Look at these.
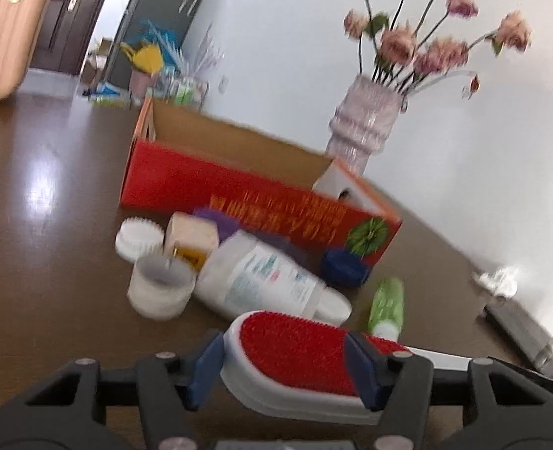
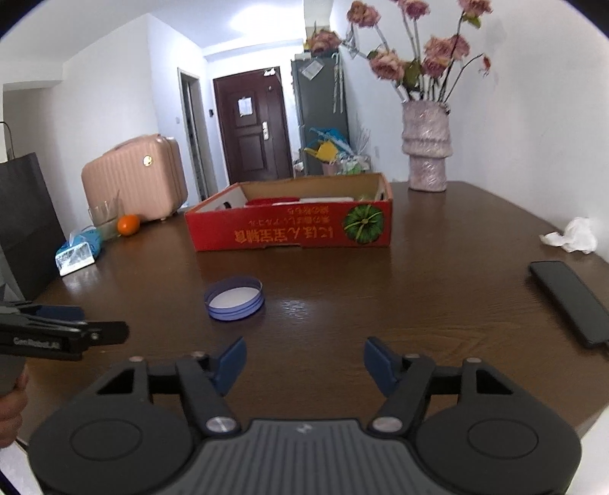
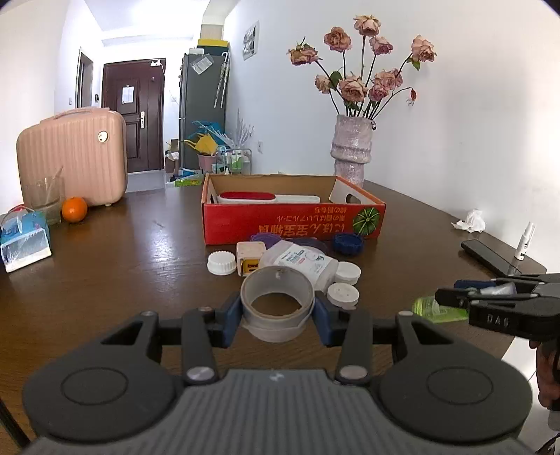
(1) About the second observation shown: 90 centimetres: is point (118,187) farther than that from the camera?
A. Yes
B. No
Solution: B
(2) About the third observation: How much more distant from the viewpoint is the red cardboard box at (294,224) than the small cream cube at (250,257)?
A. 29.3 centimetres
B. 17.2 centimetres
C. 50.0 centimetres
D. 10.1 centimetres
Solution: D
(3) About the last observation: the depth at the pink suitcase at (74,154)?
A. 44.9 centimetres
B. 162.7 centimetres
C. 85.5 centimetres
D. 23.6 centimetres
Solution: A
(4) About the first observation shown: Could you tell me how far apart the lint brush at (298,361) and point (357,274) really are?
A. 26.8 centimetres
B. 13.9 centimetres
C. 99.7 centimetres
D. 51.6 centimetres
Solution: A
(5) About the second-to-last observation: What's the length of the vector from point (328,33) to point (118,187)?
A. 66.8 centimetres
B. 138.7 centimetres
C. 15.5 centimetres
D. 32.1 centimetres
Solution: A
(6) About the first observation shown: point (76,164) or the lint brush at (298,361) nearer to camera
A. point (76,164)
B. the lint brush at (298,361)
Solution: B
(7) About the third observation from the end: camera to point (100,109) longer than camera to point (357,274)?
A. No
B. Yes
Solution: B
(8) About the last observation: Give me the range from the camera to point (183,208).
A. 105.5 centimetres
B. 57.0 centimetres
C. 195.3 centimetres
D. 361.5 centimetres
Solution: B
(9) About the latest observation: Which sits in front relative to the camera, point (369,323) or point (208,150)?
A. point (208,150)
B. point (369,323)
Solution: B
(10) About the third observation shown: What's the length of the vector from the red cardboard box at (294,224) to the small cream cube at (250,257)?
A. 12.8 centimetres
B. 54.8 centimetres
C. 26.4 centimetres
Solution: A
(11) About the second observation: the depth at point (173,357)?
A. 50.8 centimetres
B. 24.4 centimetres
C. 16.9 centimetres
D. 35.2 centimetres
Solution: B
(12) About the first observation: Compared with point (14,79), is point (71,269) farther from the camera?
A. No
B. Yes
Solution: A
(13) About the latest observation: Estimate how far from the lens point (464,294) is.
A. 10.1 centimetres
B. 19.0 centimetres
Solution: B
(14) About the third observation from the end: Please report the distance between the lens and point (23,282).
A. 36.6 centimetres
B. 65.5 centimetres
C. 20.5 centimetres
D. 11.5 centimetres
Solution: C
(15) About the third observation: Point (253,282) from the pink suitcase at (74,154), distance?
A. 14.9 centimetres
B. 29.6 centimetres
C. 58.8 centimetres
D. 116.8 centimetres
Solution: C
